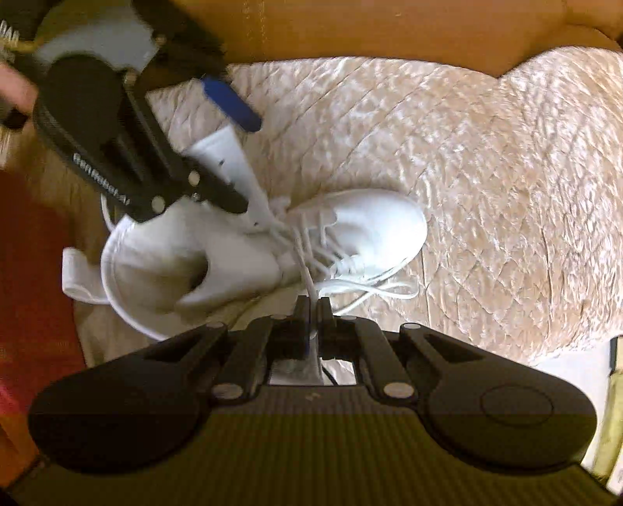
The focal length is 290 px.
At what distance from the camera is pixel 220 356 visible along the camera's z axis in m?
0.080

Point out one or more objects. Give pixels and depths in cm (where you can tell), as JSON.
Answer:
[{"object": "white lace", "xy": [306, 272]}, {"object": "white high-top shoe", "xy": [362, 229], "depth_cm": 28.2}]

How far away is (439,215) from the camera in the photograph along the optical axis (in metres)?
0.367

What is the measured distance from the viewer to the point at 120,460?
0.032 metres

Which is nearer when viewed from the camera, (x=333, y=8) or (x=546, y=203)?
(x=333, y=8)

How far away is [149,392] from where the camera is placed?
0.051 meters

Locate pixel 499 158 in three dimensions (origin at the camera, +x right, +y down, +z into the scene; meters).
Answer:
(0.305, -0.153, 0.396)

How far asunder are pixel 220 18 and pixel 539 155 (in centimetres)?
58.7

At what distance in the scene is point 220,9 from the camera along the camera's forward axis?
11.16 inches

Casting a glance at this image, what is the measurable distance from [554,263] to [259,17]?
2.016ft

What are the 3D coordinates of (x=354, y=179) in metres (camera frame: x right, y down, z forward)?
(0.050, -0.092, 0.364)

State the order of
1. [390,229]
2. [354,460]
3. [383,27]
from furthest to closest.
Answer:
[383,27], [390,229], [354,460]

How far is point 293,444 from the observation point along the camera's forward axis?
4.3 cm

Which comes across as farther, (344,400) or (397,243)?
(397,243)

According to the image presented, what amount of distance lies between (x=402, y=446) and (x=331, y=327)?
0.063 metres

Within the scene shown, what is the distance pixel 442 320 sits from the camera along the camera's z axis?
34.8cm

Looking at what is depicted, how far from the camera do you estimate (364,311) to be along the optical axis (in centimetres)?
34.5

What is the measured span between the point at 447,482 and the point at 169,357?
0.240 feet
